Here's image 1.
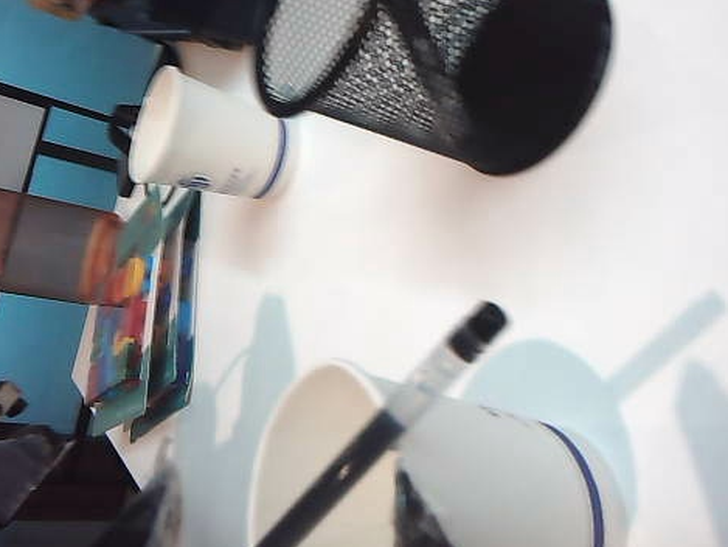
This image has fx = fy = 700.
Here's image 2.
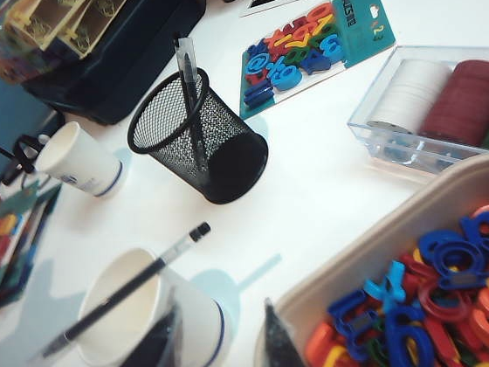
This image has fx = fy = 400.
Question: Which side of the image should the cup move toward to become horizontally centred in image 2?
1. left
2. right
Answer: 2

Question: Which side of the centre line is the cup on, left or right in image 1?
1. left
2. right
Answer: 1

